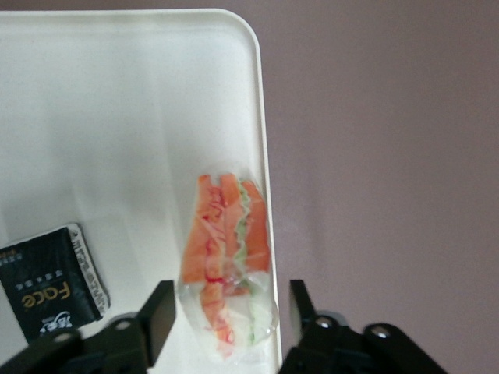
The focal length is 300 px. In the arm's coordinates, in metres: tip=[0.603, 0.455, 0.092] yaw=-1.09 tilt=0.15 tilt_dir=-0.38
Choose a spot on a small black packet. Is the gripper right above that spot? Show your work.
Small black packet: pixel (51, 284)
Where the gripper would land: (233, 282)
Gap right in the image: about -0.125 m
Gap up in the image: about -0.015 m
Image right, in the arm's axes = (cos(yaw), sin(yaw)) = (cos(-1.09), sin(-1.09)) = (0.462, -0.887)
Image up, in the arm's axes = (-sin(yaw), cos(yaw)) = (0.887, 0.462)
Move = gap right * image right + gap up * image up = -0.125 * (0.462, -0.887) + (-0.015) * (0.887, 0.462) = (-0.071, 0.104) m
Goal = tip + move = (0.603, 0.455) + (-0.071, 0.104) = (0.532, 0.559) m
Distance to move = sqrt((-0.071)^2 + 0.104^2) = 0.126 m
Lined up (within 0.02 m)? 0.126 >= 0.02, so no
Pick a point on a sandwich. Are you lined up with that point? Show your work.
Sandwich: pixel (228, 257)
Where the gripper would land: (233, 282)
Gap right in the image: about -0.002 m
Gap up in the image: about 0.013 m
Image right, in the arm's axes = (cos(yaw), sin(yaw)) = (cos(-1.09), sin(-1.09)) = (0.462, -0.887)
Image up, in the arm's axes = (-sin(yaw), cos(yaw)) = (0.887, 0.462)
Move = gap right * image right + gap up * image up = -0.002 * (0.462, -0.887) + 0.013 * (0.887, 0.462) = (0.011, 0.008) m
Goal = tip + move = (0.603, 0.455) + (0.011, 0.008) = (0.614, 0.463) m
Distance to move = sqrt(0.011^2 + 0.008^2) = 0.014 m
Lined up (within 0.02 m)? 0.014 < 0.02, so yes
